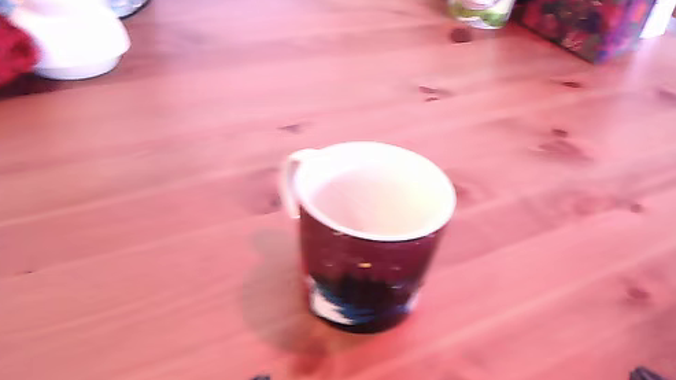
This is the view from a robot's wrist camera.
(1) The cup at column 370, row 203: how long?
A) 5.9 centimetres B) 33.8 centimetres C) 10.6 centimetres D) 18.9 centimetres
Solution: C
(2) How wide do my fingers need to spread to hold the cup at column 370, row 203?
A) 15.4 centimetres B) 33.6 centimetres C) 7.1 centimetres
Solution: C
